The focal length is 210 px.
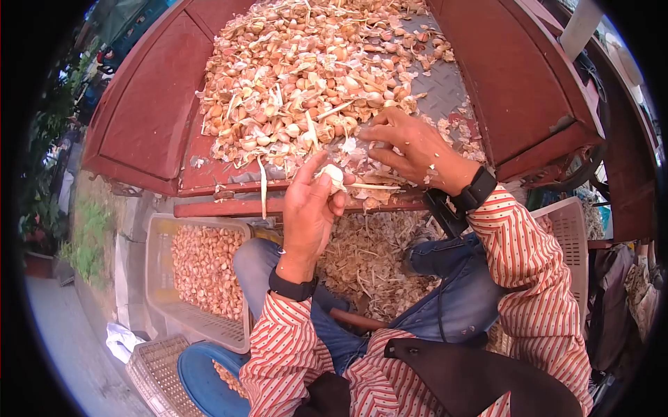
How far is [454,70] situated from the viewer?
1.152 feet

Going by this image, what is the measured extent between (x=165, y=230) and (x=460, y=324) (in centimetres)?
106.3

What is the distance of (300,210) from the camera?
24.0 cm

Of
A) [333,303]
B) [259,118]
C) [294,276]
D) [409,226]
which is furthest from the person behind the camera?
[409,226]

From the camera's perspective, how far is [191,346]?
0.439 m

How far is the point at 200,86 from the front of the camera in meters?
0.371

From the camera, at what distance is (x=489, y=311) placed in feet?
0.851

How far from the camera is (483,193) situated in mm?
199

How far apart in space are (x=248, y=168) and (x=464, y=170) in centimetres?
33.5

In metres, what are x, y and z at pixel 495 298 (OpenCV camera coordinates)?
(0.226, 0.129, 0.251)

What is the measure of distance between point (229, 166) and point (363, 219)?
1.396 ft

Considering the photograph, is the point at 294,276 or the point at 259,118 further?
the point at 259,118

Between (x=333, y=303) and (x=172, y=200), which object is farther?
(x=172, y=200)

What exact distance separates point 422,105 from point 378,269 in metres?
0.478

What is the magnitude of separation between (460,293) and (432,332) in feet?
0.269

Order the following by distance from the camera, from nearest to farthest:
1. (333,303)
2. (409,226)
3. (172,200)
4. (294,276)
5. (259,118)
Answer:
(294,276)
(259,118)
(333,303)
(409,226)
(172,200)

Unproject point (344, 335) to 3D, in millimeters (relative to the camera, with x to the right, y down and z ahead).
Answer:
(-6, 248, 388)

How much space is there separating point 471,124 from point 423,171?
222 millimetres

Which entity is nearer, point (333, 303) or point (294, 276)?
point (294, 276)

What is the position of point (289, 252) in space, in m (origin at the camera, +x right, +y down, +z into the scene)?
(-0.068, 0.046, 0.245)

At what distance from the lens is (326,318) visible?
41.9cm

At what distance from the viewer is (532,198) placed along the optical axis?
0.672 metres

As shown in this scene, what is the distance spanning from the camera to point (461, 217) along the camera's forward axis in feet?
0.765
